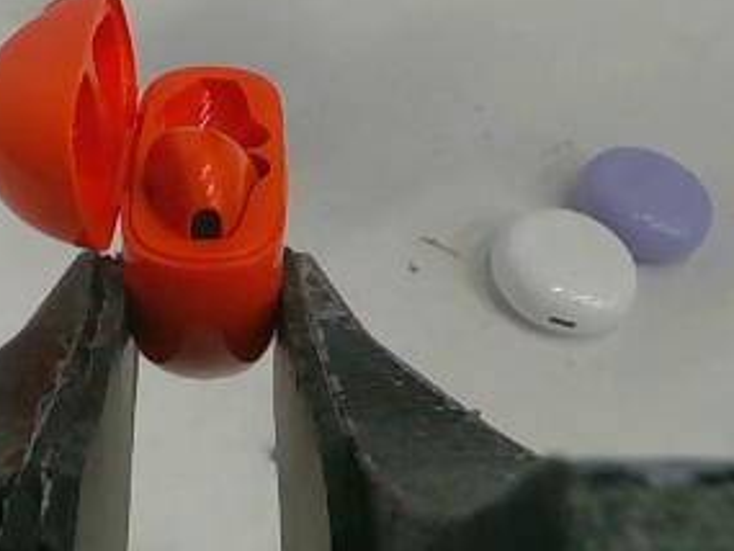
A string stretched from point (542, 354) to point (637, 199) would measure 7.5 centimetres.
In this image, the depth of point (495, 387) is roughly 34.3 centimetres.
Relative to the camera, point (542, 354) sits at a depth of 35.6 centimetres.
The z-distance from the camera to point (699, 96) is 47.3 centimetres.
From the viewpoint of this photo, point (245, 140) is 13.9 centimetres away.
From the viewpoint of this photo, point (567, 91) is 45.7 centimetres away.
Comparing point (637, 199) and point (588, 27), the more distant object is point (588, 27).
